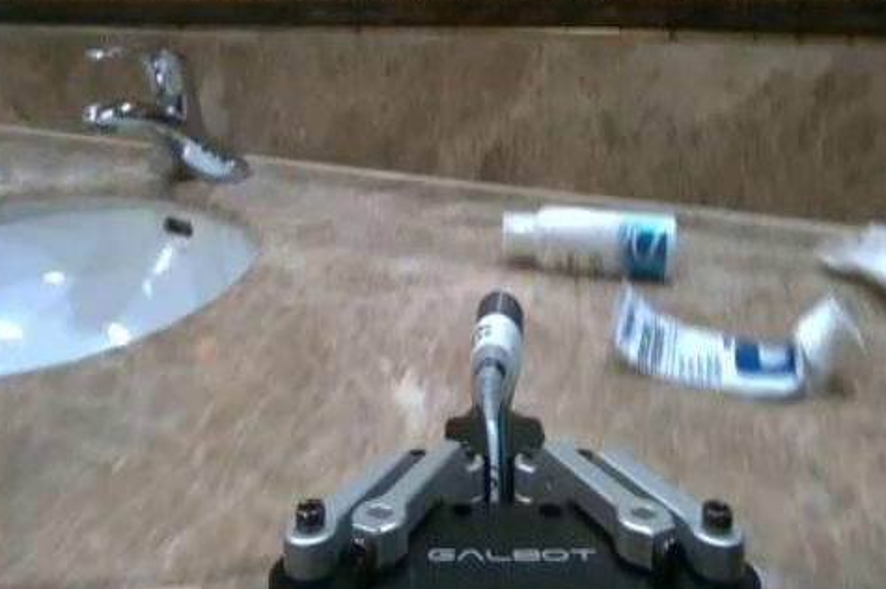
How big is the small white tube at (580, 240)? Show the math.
Real span ≈ 13.7 cm
Edges: (501, 234), (674, 248)
Apparent span = √((674 - 501)² + (248 - 234)²) = 174 px
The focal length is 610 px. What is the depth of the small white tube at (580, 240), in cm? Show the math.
Distance from the camera = focal length · real span / apparent span = 610 · 13.7 / 174 = 48.0 cm
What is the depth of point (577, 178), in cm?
63.8
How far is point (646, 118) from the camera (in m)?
0.599
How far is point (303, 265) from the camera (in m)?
0.534
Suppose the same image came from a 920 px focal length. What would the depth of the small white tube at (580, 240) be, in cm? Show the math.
Distance from the camera = focal length · real span / apparent span = 920 · 13.7 / 174 = 72.4 cm
